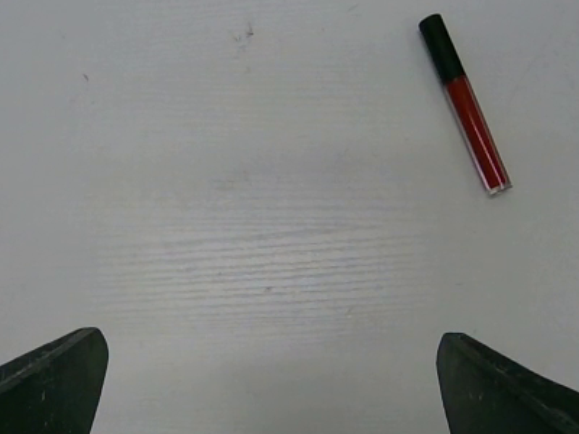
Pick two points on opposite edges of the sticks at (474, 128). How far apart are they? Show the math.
Actual size ~ 10.2 cm
Edge pixels: (428, 16), (500, 191)
Apparent size = sqrt((500 - 428)**2 + (191 - 16)**2) = 189 px
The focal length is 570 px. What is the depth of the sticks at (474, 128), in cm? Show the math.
Distance = focal length * actual size / apparent size = 570 * 10.2 / 189 = 30.8 cm
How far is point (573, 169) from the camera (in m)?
0.305
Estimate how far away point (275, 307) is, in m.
0.302
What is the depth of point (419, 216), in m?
0.304
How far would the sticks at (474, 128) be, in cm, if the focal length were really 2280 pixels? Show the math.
Distance = focal length * actual size / apparent size = 2280 * 10.2 / 189 = 123.0 cm
